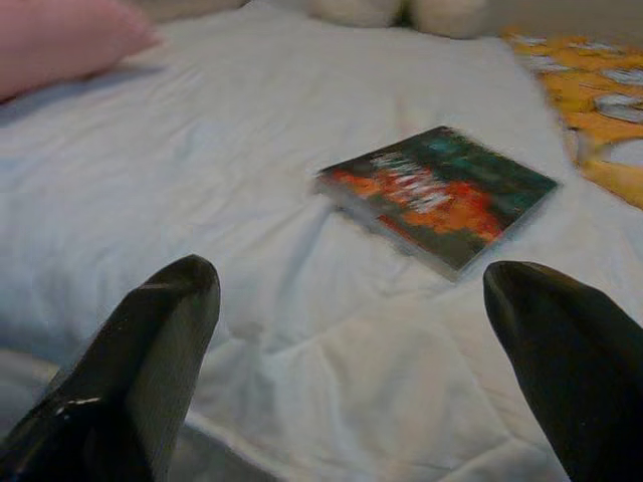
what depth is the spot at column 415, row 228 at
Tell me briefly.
The distance between the lens and the spot at column 415, row 228 is 311 mm.

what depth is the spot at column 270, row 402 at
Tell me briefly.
The distance between the lens and the spot at column 270, row 402 is 246 mm.

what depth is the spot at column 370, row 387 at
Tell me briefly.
The distance between the lens and the spot at column 370, row 387 is 245 mm.

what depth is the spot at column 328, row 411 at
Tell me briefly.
The distance between the lens and the spot at column 328, row 411 is 241 mm.

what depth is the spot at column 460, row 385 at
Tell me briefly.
The distance between the lens and the spot at column 460, row 385 is 243 mm.

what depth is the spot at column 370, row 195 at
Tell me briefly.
The distance between the lens and the spot at column 370, row 195 is 332 mm.

